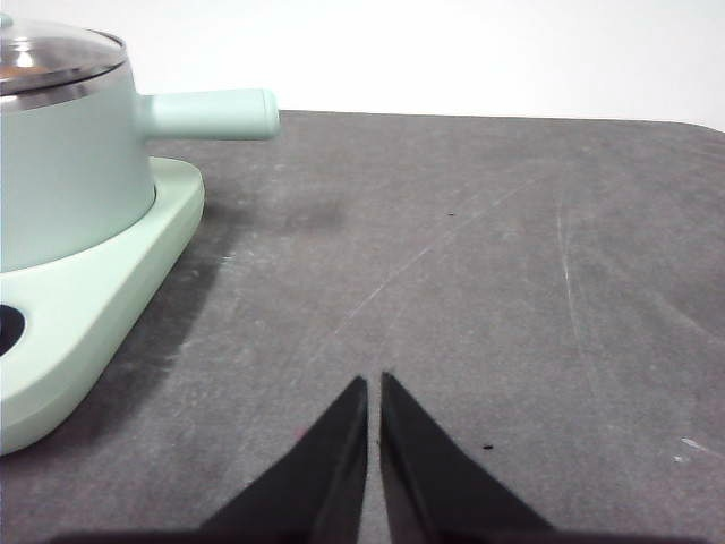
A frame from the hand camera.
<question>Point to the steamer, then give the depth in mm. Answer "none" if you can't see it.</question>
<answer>column 62, row 170, 258 mm</answer>
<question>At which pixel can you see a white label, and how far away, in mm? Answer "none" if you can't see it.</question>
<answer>none</answer>
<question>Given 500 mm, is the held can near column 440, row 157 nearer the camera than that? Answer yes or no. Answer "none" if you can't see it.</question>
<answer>none</answer>
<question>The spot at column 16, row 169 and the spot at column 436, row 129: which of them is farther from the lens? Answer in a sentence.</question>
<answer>The spot at column 436, row 129 is further.</answer>
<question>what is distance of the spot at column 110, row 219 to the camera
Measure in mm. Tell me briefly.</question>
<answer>289 mm, roughly.</answer>
